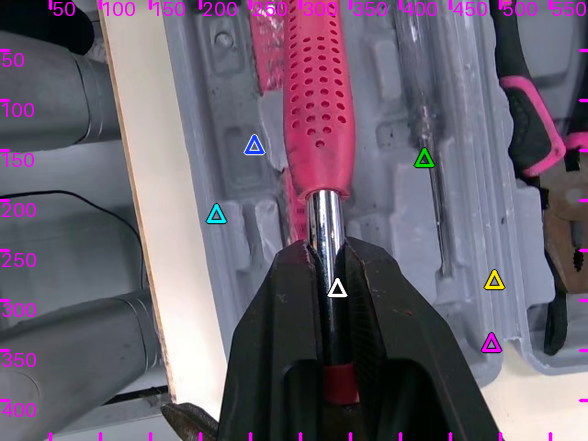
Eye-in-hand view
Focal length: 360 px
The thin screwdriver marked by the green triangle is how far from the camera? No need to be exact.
Roughly 6 inches.
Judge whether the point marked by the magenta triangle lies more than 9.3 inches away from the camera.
No.
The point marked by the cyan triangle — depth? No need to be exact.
Roughly 6 inches.
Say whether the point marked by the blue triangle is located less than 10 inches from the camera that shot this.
Yes.
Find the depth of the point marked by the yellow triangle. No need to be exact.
Roughly 6 inches.
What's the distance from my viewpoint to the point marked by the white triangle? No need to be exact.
Roughly 3 inches.
